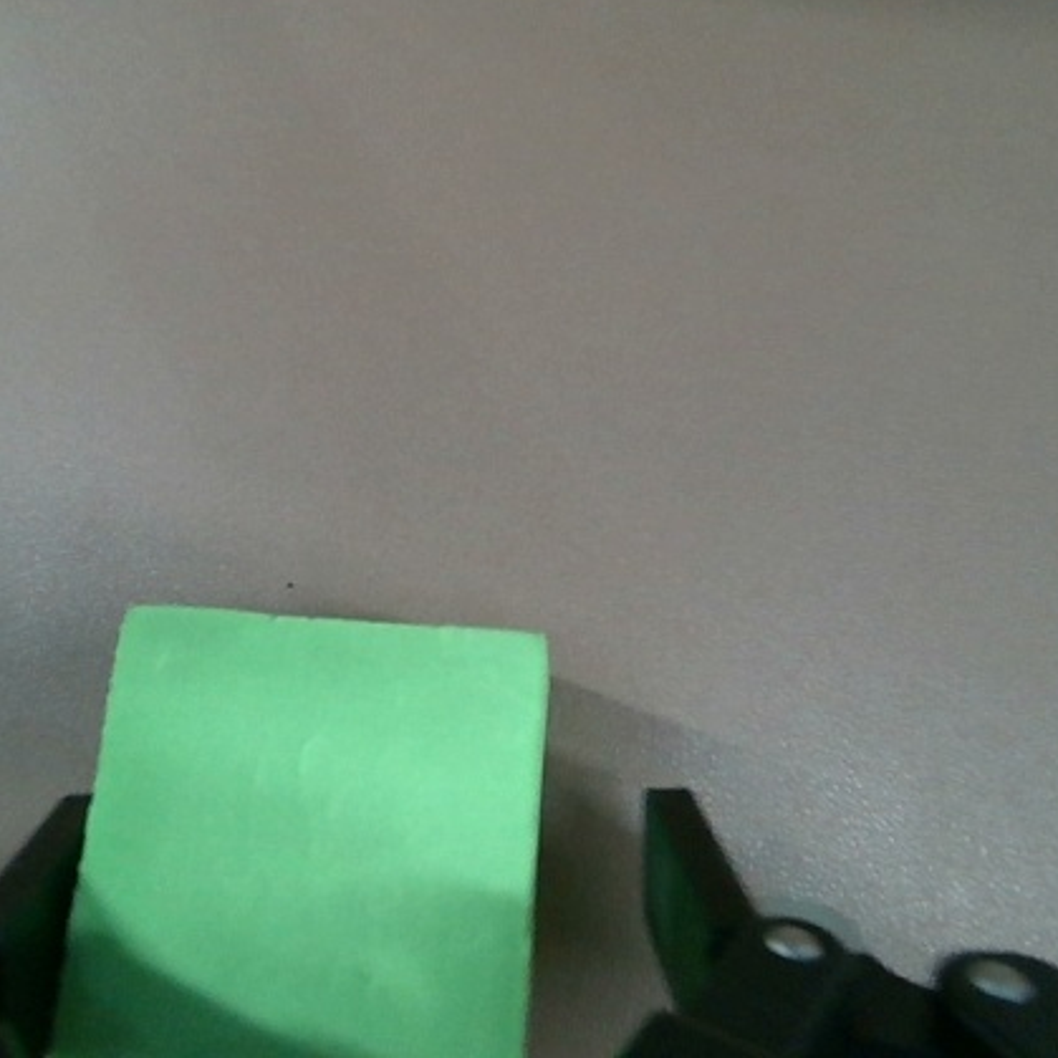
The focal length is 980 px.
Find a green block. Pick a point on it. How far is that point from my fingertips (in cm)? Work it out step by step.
Where the fingertips would meet: pixel (381, 811), depth: about 16.4 cm
Green block: pixel (306, 867), depth: about 12.5 cm
Forward = object depth - fingertip depth = 12.5 - 16.4 = -3.9 cm
Right of the fingertips: about -0.7 cm
Down from the fingertips: about -0.7 cm
Total distance = sqrt(forward^2 + right^2 + down^2) = sqrt((-3.9)^2 + (-0.7)^2 + (-0.7)^2) = 4.0 cm
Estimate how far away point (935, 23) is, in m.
0.221
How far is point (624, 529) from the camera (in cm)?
19.3
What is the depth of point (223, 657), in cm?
13.5
